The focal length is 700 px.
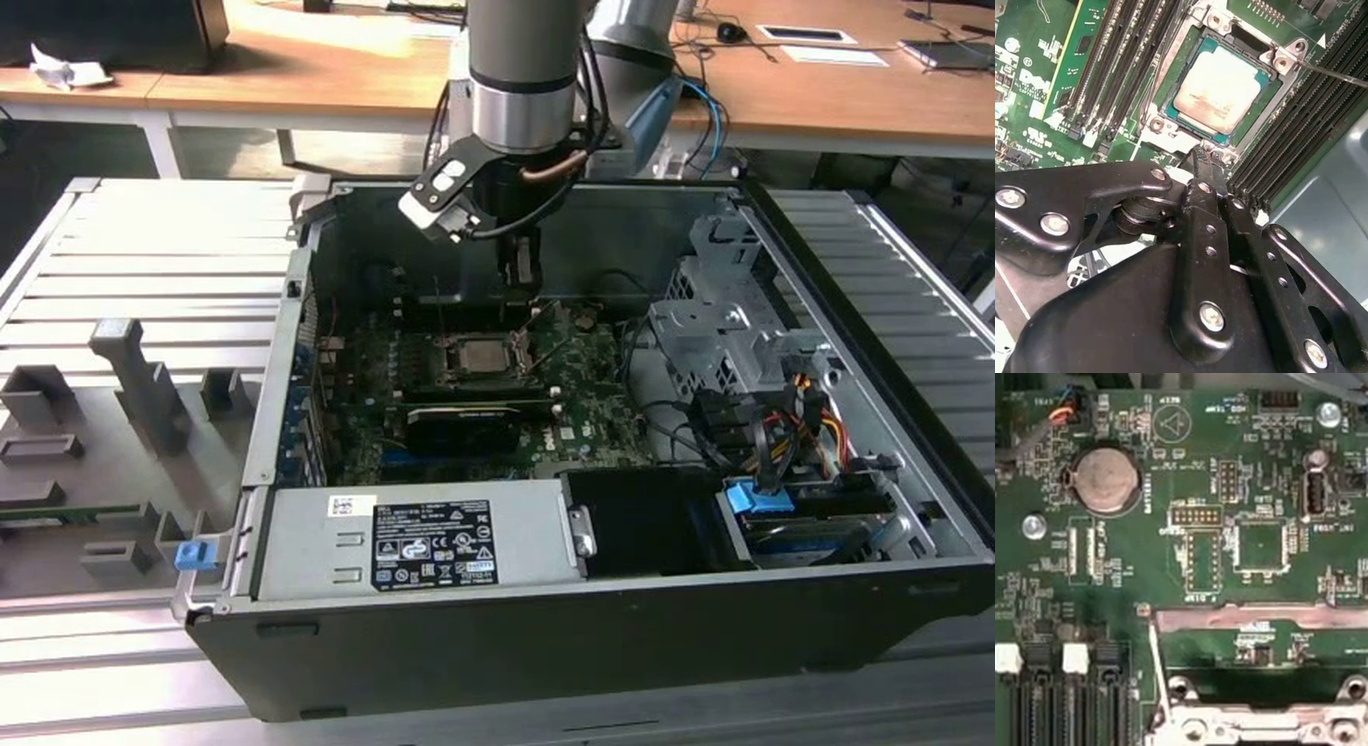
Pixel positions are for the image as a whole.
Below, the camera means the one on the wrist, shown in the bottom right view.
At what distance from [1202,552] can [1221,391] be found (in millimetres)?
52

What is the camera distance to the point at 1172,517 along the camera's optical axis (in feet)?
0.732

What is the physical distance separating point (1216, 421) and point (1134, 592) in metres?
0.061

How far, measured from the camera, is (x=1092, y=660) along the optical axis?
21.4cm

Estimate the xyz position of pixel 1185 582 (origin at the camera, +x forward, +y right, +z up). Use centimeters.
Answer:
(22.2, 0.1, -0.7)

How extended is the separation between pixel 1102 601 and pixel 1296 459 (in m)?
0.077

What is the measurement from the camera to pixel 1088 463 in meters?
0.220

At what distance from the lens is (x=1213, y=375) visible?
0.237 metres

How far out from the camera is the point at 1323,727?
21.1cm

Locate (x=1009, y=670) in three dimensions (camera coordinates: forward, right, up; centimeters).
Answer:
(20.9, -5.0, -3.2)

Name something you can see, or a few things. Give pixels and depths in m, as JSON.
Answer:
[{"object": "cover", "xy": [1277, 626], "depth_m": 0.219}]

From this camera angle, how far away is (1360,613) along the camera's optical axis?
0.214 m

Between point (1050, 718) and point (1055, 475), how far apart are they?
0.251 feet

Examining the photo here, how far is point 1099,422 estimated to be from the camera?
0.742 feet

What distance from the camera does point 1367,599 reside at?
0.217m
